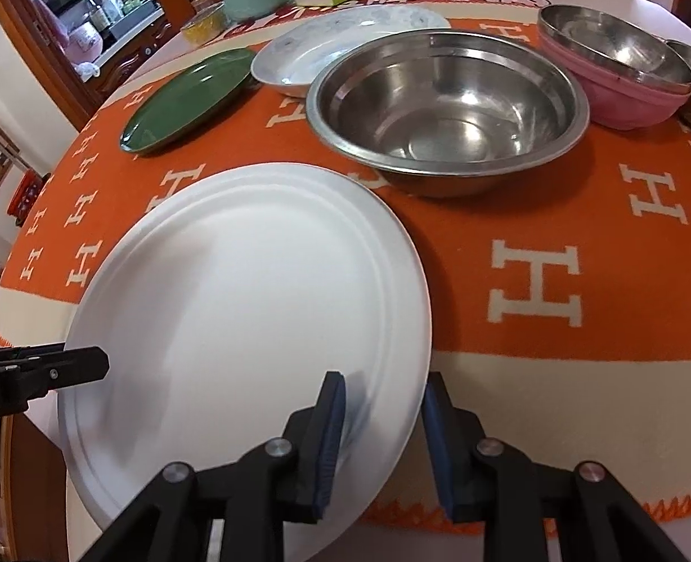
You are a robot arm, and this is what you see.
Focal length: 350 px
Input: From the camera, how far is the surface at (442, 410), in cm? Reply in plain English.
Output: The estimated depth of the surface at (442, 410) from the camera is 9.1cm.
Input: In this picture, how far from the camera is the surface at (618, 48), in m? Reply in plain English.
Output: The camera sees the surface at (618, 48) at a depth of 0.151m.
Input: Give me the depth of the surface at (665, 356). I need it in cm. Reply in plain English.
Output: The surface at (665, 356) has a depth from the camera of 10.6cm.
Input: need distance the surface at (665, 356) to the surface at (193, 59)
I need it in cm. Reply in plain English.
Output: The real-world distance between the surface at (665, 356) and the surface at (193, 59) is approximately 63.2cm.
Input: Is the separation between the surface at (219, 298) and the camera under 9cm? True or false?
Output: False.
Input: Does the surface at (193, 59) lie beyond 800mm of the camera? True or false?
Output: False.
